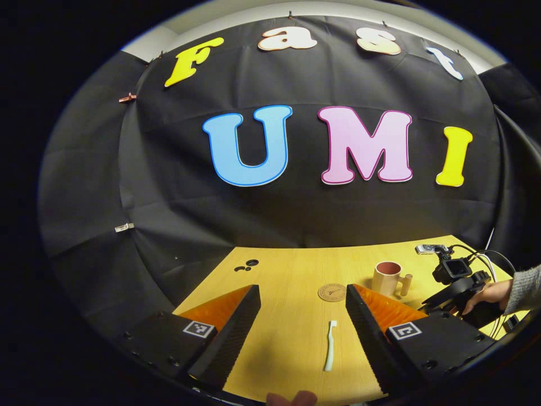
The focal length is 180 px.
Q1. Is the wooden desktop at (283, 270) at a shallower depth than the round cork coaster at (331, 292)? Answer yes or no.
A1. no

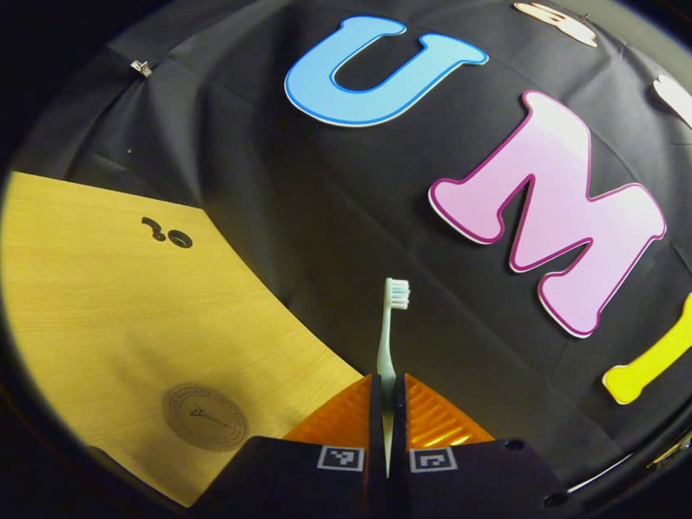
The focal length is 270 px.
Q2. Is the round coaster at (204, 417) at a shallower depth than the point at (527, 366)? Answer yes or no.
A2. yes

